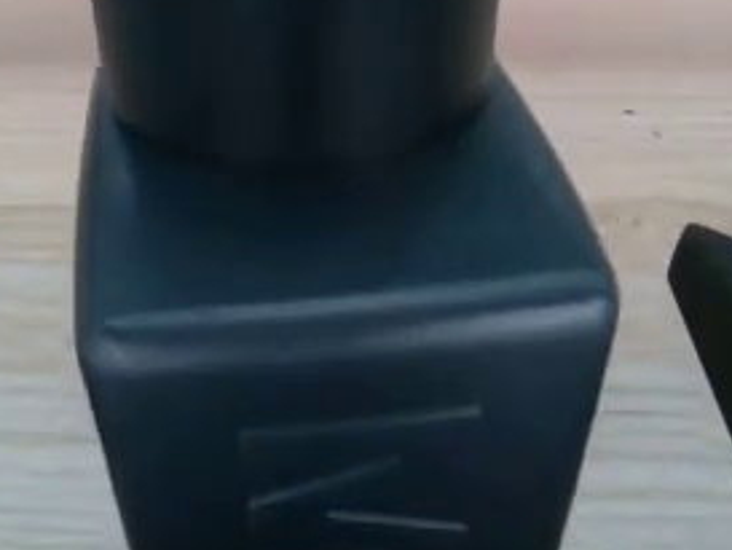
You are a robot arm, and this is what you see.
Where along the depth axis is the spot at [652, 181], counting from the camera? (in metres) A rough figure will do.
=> 0.27m
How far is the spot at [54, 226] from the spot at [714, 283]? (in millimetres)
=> 184mm
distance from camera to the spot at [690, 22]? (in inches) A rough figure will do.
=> 13in
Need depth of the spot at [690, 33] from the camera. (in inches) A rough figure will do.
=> 13in
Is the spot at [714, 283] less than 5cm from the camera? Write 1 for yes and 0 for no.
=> 0
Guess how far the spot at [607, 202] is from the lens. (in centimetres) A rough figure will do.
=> 26cm
